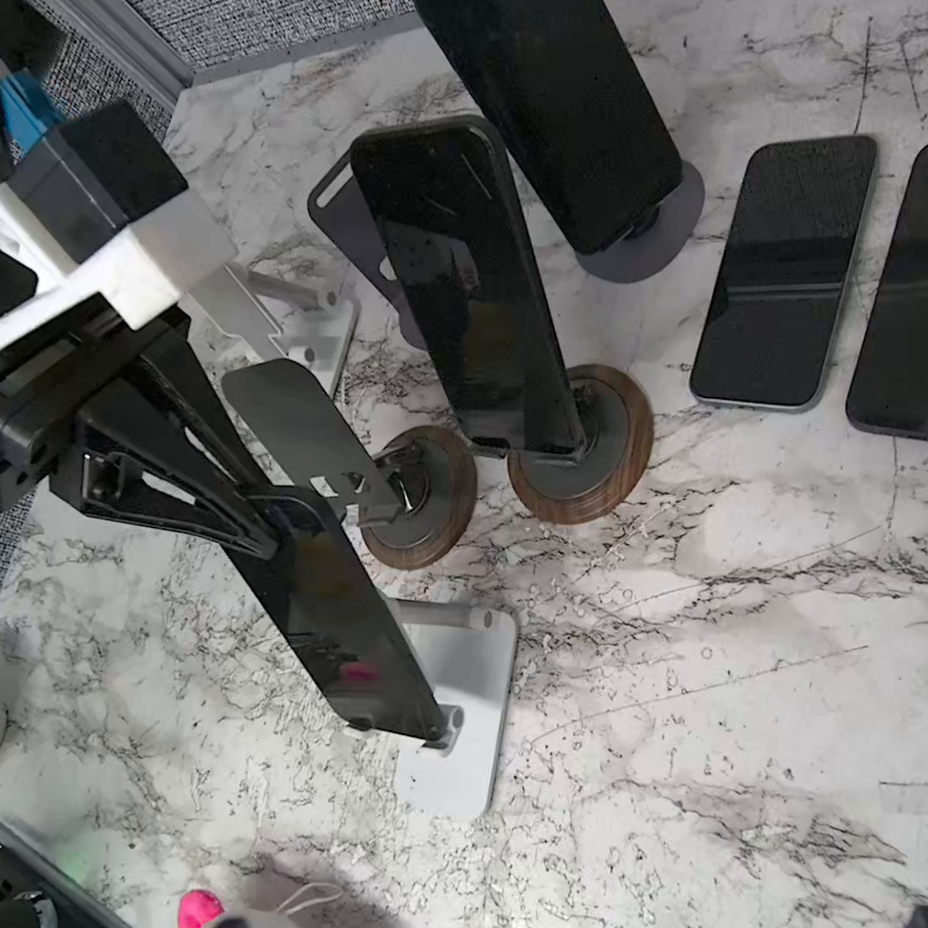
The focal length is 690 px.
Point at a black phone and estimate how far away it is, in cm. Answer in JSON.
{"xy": [433, 172], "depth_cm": 26.5}
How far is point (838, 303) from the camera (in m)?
0.354
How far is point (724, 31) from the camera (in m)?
0.439
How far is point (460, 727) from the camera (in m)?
0.399
